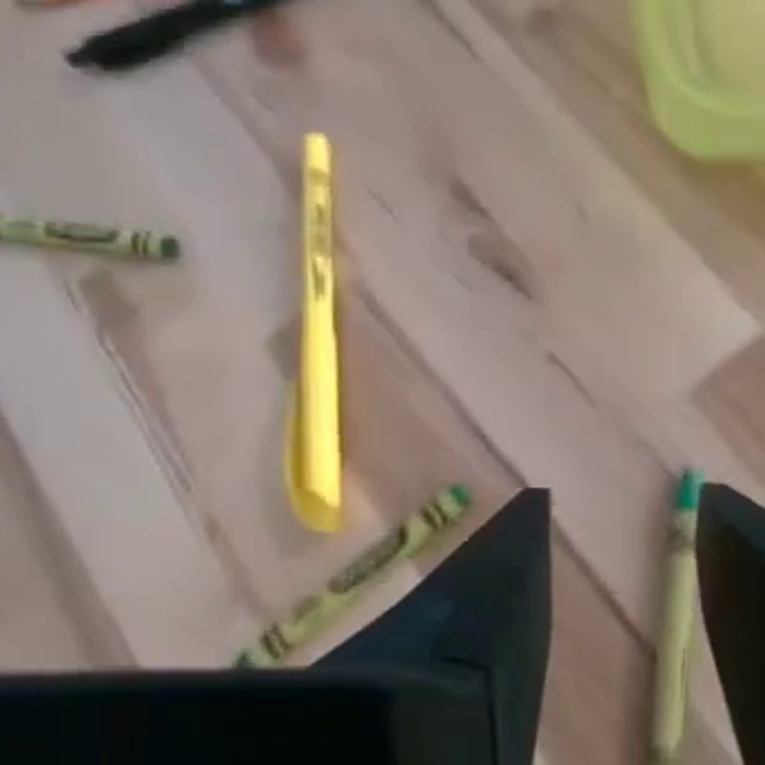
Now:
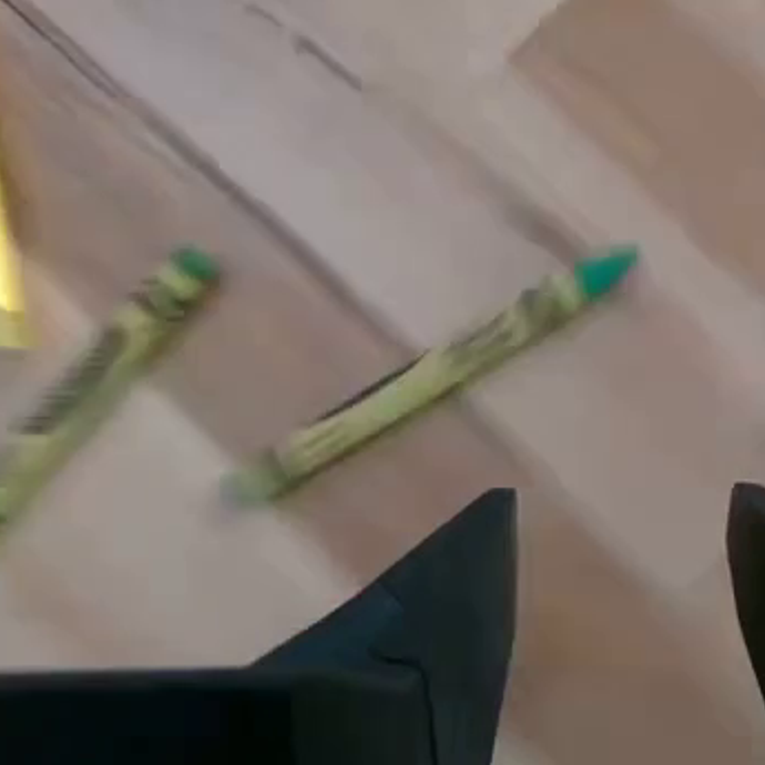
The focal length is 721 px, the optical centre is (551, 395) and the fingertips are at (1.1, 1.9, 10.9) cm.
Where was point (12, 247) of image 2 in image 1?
[340, 462]
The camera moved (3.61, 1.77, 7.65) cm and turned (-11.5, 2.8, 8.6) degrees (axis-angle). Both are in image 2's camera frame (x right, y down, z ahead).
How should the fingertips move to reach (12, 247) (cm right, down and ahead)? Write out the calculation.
In image 1: (340, 462)
Lens distortion: small
With the camera's turn undone = (340, 462) rotated by (11.5, -2.8, -8.6) degrees = (304, 351)
Shift in x = 304 - 12 = 292 px
Pixels from centre = 304 - 551 = -247 px
Depth = (focal length * move right - pixels from centre * move ahead) / shift = (721 * 3.61 - (-247) * 7.65) / 292 = (2602.81 - (-1889.55)) / 292 = 4492.36 / 292 = 15.4 cm
Right of the camera ≈ -11.7 cm
Down from the camera ≈ -3.2 cm
From the fingertips = (right, down, depth) - fingertips = (-11.7, -3.2, 15.4) - (1.1, 1.9, 10.9) = (-12.8, -5.1, 4.5) cm
Would closing now pinch that exact spot? no
